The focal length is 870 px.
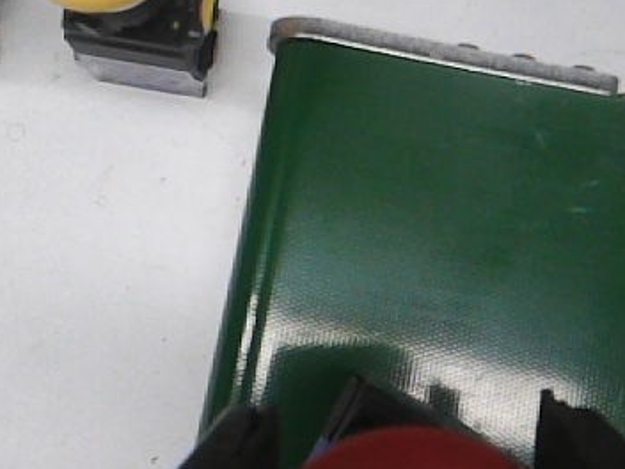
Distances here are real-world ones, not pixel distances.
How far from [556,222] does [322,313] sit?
57mm

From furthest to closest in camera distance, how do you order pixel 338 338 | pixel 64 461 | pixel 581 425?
pixel 64 461
pixel 338 338
pixel 581 425

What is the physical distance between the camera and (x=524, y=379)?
18.9 centimetres

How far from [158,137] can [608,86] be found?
13.6 centimetres

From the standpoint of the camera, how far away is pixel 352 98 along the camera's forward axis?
200 millimetres

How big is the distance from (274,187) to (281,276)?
0.02 meters

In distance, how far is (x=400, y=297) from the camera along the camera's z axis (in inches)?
7.62

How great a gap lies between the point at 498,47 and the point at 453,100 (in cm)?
8.3

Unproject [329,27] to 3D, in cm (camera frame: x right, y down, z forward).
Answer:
(0.4, -4.7, 20.1)

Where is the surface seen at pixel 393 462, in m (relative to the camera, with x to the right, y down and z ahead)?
(0.010, 0.028, 0.105)

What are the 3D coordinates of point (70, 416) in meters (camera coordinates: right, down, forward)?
(-0.069, 0.052, 0.258)

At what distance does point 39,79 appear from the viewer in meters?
0.28

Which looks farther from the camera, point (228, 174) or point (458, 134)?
point (228, 174)

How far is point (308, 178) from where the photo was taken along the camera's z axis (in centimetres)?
19.8

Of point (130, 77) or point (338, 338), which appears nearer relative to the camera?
point (338, 338)

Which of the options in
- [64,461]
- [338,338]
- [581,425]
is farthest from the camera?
[64,461]

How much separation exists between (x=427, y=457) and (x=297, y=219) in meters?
0.10

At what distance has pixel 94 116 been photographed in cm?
27.2

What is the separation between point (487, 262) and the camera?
19.4 centimetres

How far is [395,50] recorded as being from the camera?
20.0cm

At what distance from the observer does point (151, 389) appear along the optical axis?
258mm

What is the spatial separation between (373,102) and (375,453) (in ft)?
0.36

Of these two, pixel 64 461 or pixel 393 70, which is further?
pixel 64 461
